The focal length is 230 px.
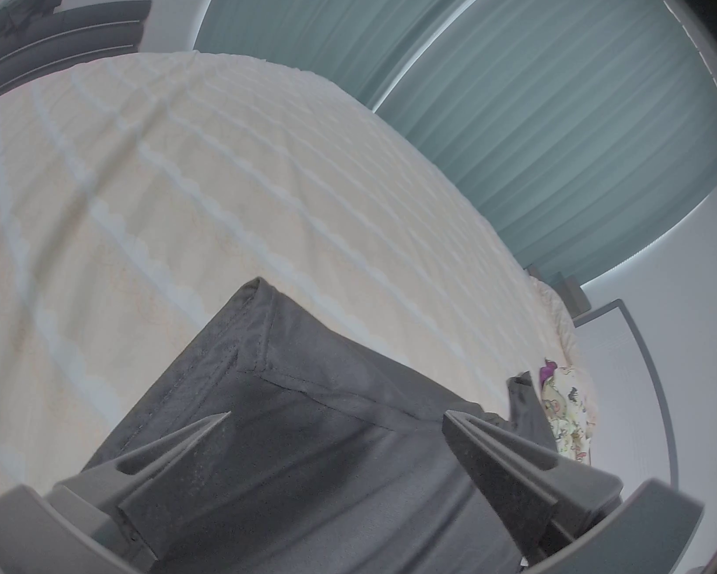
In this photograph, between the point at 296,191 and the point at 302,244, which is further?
the point at 296,191

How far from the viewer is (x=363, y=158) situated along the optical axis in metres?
0.437

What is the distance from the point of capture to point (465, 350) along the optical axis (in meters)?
0.290

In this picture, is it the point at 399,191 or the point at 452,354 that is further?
the point at 399,191

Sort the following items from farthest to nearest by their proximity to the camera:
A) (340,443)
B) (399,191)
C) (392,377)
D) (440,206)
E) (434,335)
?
(440,206)
(399,191)
(434,335)
(392,377)
(340,443)

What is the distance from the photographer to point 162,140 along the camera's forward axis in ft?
0.545

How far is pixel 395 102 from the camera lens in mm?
1092

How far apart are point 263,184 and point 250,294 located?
138mm

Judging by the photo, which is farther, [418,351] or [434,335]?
[434,335]

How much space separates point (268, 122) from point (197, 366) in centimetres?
37.4

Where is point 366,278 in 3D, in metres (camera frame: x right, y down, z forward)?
(0.008, -0.009, 0.239)

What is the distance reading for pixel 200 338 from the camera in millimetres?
115

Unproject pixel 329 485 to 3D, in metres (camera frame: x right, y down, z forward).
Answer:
(-0.016, 0.125, 0.112)

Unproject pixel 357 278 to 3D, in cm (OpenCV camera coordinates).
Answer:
(-0.1, -0.9, 23.1)

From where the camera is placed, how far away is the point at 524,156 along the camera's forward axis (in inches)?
40.82

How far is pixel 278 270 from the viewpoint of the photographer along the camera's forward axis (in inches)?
6.98

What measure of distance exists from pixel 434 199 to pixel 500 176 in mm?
942

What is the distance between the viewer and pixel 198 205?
0.160 m

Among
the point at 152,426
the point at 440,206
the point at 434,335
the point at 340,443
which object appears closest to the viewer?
the point at 152,426

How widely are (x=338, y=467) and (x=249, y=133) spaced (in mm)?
383

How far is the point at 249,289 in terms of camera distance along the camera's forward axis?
15.0 centimetres

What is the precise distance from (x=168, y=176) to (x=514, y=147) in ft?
4.995

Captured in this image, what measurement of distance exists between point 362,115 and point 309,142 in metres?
0.546
